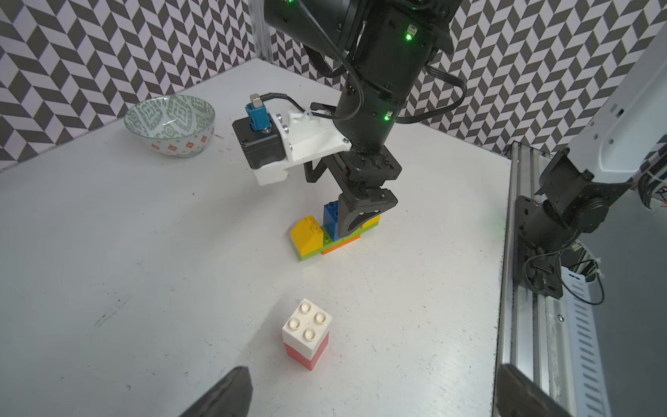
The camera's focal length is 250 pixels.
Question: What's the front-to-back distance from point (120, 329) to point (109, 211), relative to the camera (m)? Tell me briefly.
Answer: The gap is 0.093 metres.

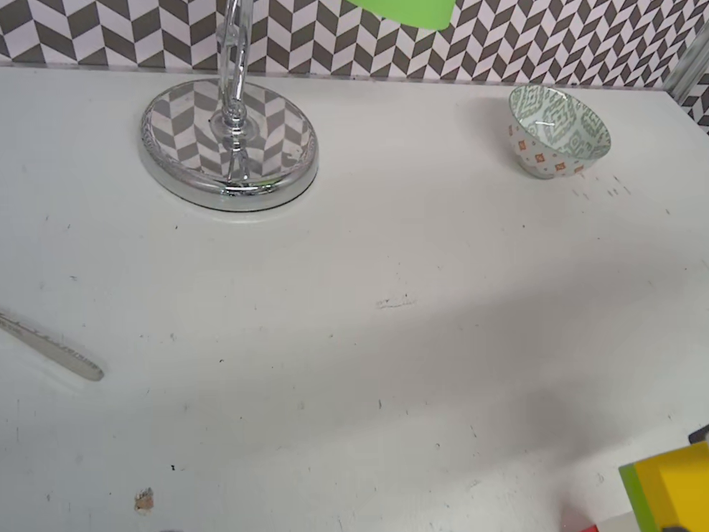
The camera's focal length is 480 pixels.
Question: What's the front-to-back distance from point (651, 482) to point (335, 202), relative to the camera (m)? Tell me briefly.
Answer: The gap is 0.222 metres.

